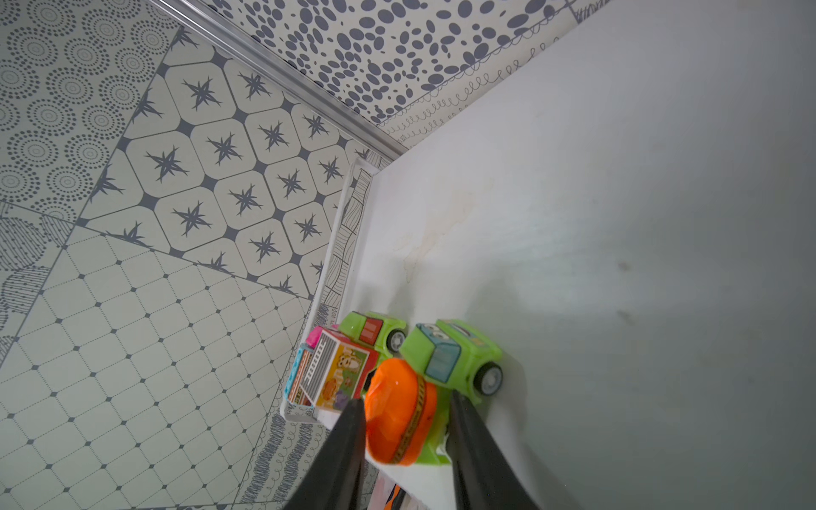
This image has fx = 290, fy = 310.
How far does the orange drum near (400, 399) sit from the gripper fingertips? It's 0.5cm.
